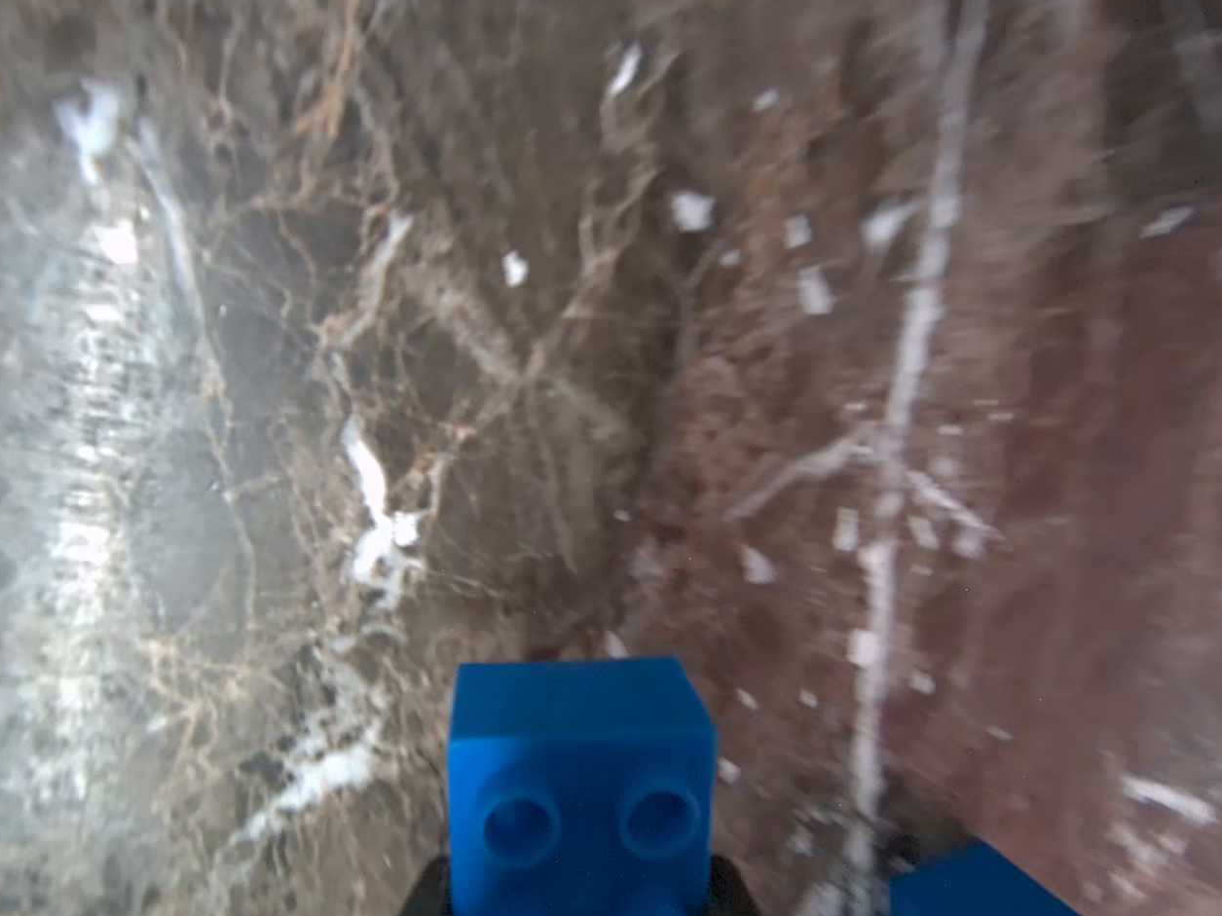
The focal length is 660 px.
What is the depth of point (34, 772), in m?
0.114
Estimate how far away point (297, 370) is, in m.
0.113
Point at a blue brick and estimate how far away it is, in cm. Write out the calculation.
Pixel: (580, 748)
Opposite edges: (450, 870), (708, 870)
Span in pixels = 708 − 450 = 258 px
Real span ≈ 3.0 cm
Depth = focal length × real span ÷ span in pixels = 660 × 3.0 ÷ 258 = 7.7 cm
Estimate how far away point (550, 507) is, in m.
0.129
